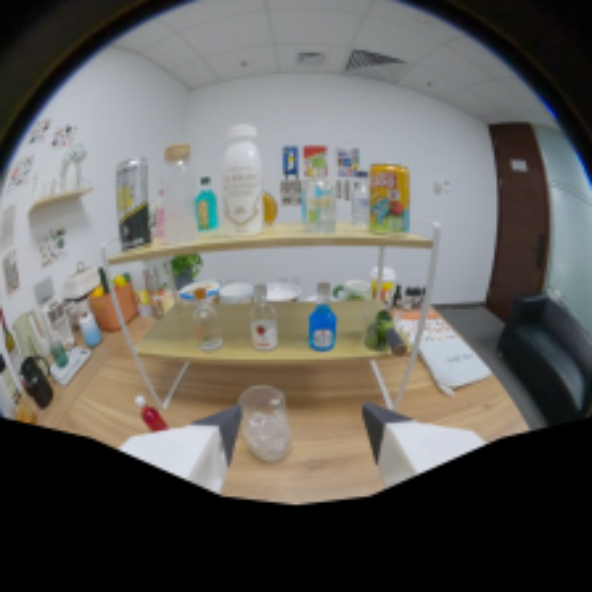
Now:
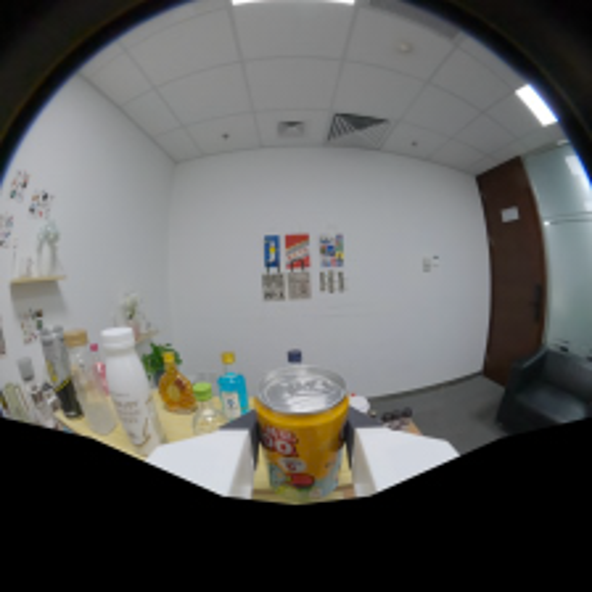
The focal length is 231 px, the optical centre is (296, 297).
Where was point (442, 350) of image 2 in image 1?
[449, 271]
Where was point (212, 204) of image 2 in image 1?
[230, 121]
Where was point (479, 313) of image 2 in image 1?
[485, 245]
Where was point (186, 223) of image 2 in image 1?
[203, 139]
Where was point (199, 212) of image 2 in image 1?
[217, 128]
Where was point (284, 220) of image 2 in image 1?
[302, 134]
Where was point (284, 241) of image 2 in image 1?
[302, 152]
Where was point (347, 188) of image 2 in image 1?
[364, 111]
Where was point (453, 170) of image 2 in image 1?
[466, 114]
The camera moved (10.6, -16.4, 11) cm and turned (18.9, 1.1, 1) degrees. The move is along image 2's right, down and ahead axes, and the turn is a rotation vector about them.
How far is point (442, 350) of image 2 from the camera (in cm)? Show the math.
Same point in image 1: (449, 271)
Lens distortion: too large to triangulate
Estimated depth ~ 204.8 cm
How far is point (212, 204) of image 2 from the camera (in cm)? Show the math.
Same point in image 1: (230, 121)
Lens distortion: too large to triangulate
Estimated depth ~ 191.8 cm
